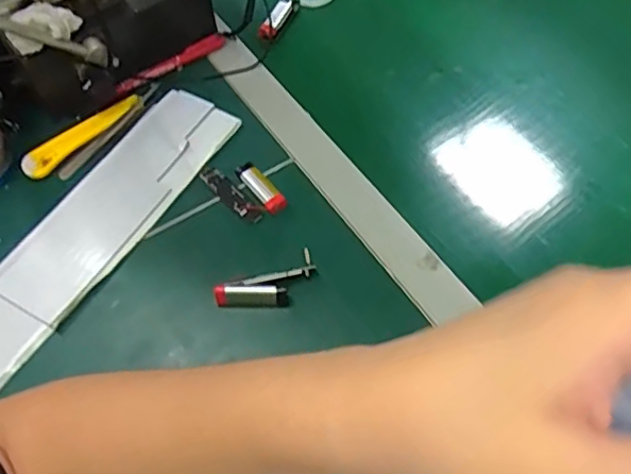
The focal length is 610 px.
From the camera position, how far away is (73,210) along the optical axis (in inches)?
20.49

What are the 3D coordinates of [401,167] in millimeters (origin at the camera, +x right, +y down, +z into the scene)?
(217, -177, 1563)

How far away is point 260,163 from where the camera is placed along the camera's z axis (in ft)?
1.780

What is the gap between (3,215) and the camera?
0.536 m

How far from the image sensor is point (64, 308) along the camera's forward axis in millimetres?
470

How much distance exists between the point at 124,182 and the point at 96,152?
0.049 m

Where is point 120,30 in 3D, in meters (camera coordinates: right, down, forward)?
(-0.177, -0.188, 0.558)

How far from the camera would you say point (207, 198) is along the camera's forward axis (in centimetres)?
52.7

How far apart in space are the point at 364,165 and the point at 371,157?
2.9 cm

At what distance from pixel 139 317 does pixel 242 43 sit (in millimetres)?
318

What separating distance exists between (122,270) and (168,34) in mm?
245

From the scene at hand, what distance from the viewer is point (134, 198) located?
20.69 inches

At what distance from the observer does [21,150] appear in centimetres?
54.9

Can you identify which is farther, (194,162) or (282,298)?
(194,162)

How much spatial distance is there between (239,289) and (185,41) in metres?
0.290

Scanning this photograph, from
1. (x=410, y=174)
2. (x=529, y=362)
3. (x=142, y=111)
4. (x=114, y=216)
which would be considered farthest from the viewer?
(x=410, y=174)

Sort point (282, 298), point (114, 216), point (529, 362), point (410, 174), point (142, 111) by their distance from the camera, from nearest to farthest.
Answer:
point (529, 362) → point (282, 298) → point (114, 216) → point (142, 111) → point (410, 174)

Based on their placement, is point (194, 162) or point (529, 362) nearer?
point (529, 362)

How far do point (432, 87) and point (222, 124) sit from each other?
3.341ft

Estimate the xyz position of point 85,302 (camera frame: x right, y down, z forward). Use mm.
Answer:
(-177, 50, 472)

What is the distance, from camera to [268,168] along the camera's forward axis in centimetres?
54.3

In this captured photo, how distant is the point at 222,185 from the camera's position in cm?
53.0
